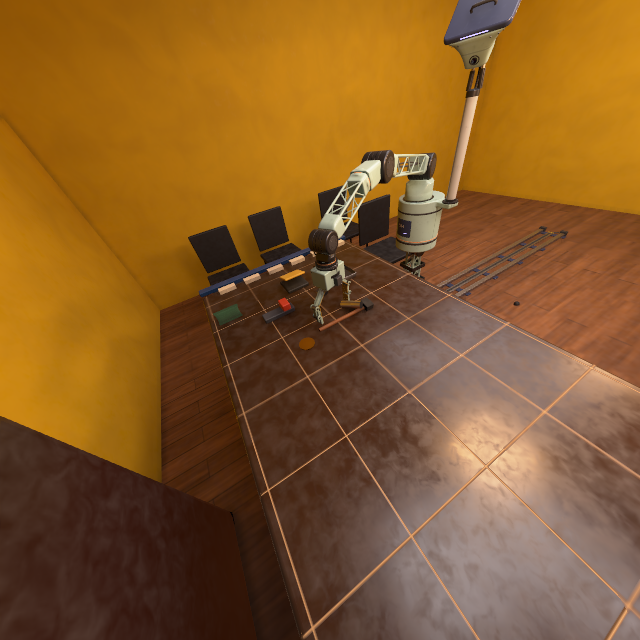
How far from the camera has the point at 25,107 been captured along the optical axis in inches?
71.09

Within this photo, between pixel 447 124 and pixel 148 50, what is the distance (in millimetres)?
4119

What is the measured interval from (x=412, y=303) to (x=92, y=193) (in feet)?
10.22

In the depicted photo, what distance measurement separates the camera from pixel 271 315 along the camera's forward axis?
43.63 inches

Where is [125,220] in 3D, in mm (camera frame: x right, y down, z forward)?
(-2085, -1067, 2447)

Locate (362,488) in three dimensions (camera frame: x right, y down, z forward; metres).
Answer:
(0.107, 0.425, 0.576)

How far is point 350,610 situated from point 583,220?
4.84 m

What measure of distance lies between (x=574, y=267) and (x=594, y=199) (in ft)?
6.22

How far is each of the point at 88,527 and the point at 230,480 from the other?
104.5 cm

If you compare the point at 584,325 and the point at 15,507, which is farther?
the point at 584,325

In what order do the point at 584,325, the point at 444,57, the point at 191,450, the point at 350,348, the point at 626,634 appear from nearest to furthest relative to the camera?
the point at 626,634, the point at 350,348, the point at 191,450, the point at 584,325, the point at 444,57

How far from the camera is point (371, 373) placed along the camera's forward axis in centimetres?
81.6

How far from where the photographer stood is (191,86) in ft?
7.14

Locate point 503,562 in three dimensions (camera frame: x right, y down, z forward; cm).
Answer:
(36.5, 48.2, 45.4)

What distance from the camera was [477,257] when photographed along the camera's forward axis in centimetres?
286.2

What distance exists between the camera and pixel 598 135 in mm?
3019

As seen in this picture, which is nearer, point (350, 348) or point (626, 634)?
point (626, 634)

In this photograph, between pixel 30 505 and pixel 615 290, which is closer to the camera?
pixel 30 505

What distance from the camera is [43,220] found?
1651 mm

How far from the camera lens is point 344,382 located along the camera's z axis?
806 millimetres

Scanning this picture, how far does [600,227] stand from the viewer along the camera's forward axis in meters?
2.93

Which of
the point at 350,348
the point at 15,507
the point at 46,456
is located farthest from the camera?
the point at 350,348

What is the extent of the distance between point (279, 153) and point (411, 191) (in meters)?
2.12
